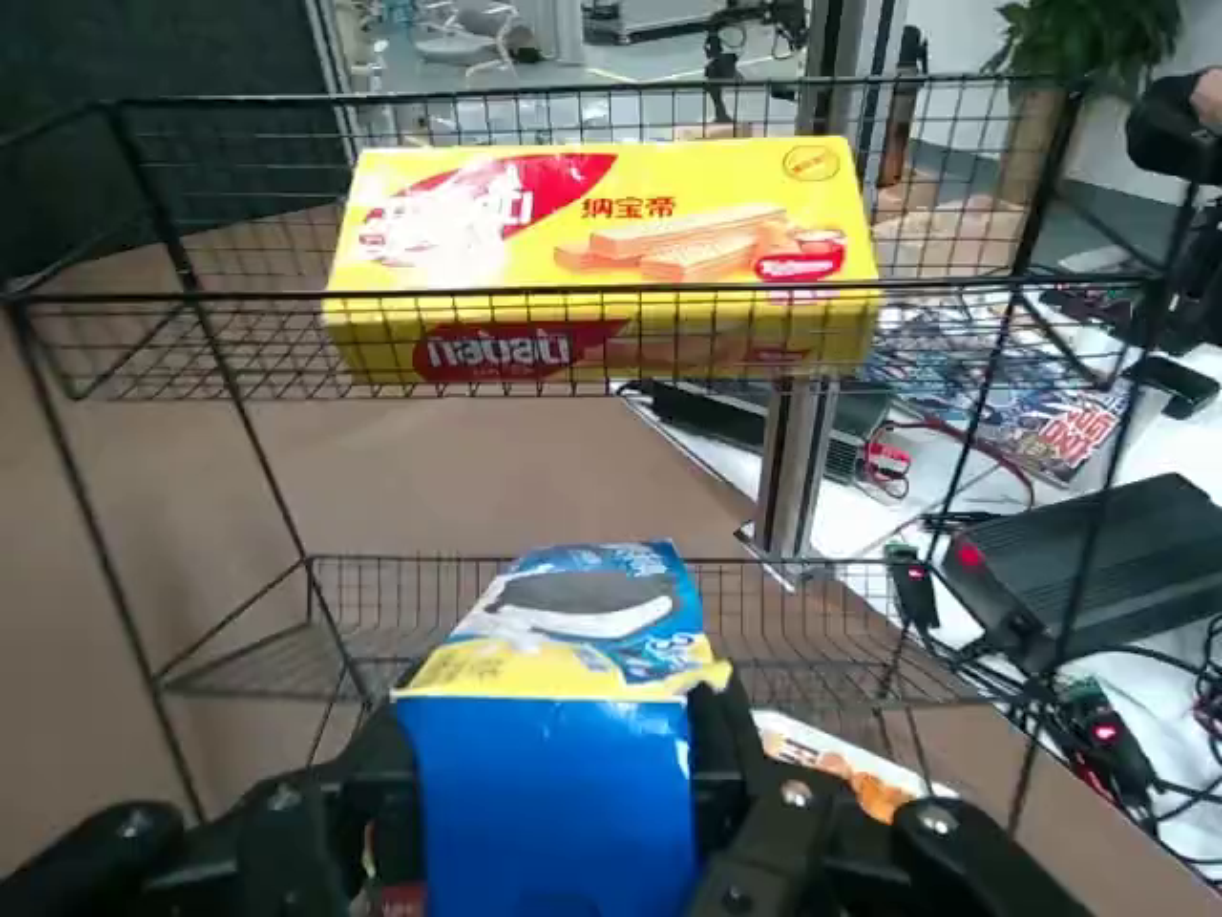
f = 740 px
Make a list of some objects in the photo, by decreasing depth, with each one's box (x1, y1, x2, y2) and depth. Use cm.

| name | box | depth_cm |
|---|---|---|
| black power adapter | [884, 544, 939, 632] | 65.7 |
| black wire shelf | [158, 556, 999, 722] | 61.6 |
| black electronic box | [941, 474, 1222, 672] | 60.0 |
| black power adapter | [1044, 678, 1157, 814] | 52.3 |
| yellow wafer box | [323, 138, 878, 384] | 26.6 |

